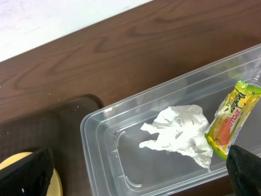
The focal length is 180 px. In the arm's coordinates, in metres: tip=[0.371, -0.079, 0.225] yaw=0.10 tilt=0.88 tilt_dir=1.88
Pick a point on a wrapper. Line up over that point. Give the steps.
Wrapper: pixel (233, 117)
Where the gripper would land: (169, 173)
Offset right in the image ≈ 0.111 m
Offset up in the image ≈ 0.080 m
Image right, in the arm's axes = (cos(yaw), sin(yaw)) = (cos(0.10), sin(0.10)) = (0.995, 0.100)
Image up, in the arm's axes = (-sin(yaw), cos(yaw)) = (-0.100, 0.995)
Move = offset right × image right + offset up × image up = 0.111 × (0.995, 0.100) + 0.080 × (-0.100, 0.995) = (0.102, 0.091) m
New position = tip + move = (0.371, -0.079) + (0.102, 0.091) = (0.473, 0.012) m
Length of the move = √(0.102² + 0.091²) = 0.137 m
Lined up before moving (within 0.02 m)? 0.137 ≥ 0.02, so no
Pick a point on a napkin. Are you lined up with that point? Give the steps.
Napkin: pixel (178, 133)
Where the gripper would land: (169, 173)
Offset right in the image ≈ 0.021 m
Offset up in the image ≈ 0.058 m
Image right, in the arm's axes = (cos(yaw), sin(yaw)) = (cos(0.10), sin(0.10)) = (0.995, 0.100)
Image up, in the arm's axes = (-sin(yaw), cos(yaw)) = (-0.100, 0.995)
Move = offset right × image right + offset up × image up = 0.021 × (0.995, 0.100) + 0.058 × (-0.100, 0.995) = (0.015, 0.060) m
New position = tip + move = (0.371, -0.079) + (0.015, 0.060) = (0.386, -0.019) m
Length of the move = √(0.015² + 0.060²) = 0.062 m
Lined up (within 0.02 m)? 0.062 ≥ 0.02, so no
